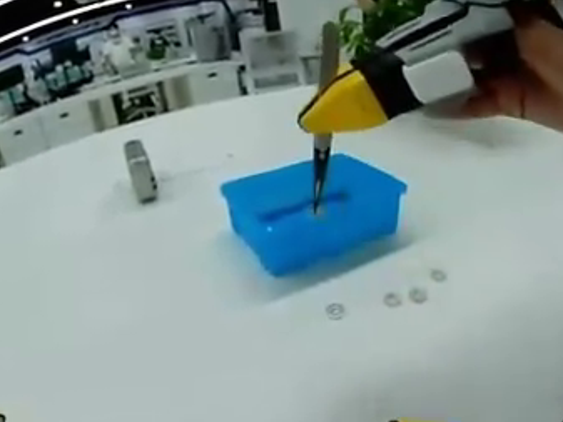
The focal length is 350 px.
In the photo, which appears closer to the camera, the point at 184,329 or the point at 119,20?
the point at 184,329

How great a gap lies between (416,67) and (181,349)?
0.245 m

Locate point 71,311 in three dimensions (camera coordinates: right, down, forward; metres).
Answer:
(-0.201, 0.096, 0.286)

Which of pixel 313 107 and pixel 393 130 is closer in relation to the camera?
pixel 313 107

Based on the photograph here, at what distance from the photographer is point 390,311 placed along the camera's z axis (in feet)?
0.896

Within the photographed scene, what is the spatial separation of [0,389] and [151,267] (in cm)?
19.7

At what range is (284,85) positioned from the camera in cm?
285.2

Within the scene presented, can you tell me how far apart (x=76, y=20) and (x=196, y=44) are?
2.948 m

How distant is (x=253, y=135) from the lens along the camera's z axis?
2.355 feet

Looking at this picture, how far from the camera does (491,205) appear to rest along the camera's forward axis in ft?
1.357

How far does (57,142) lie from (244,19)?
4110 millimetres

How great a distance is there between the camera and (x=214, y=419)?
194 mm

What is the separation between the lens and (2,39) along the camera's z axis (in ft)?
12.504

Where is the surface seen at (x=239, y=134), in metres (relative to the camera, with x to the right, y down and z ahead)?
(-0.084, -0.164, 0.738)

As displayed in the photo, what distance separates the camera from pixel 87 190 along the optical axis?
0.552 metres

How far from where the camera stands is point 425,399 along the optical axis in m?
0.199

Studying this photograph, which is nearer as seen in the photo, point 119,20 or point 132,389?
point 132,389
